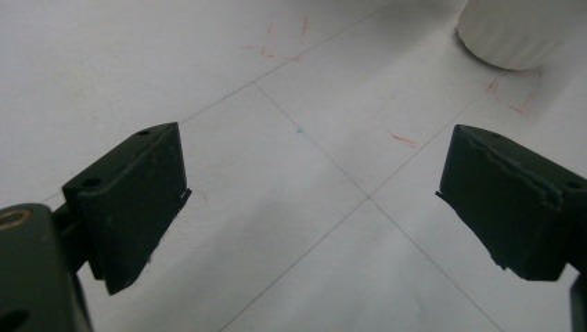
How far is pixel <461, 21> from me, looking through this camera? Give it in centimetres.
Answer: 19.9 cm.
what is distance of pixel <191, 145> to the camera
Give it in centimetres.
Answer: 15.2 cm.
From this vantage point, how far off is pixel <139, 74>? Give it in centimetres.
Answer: 17.0 cm.
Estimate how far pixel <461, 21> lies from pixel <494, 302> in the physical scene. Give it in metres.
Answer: 0.172 m.
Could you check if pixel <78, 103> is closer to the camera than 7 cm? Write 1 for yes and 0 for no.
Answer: 0
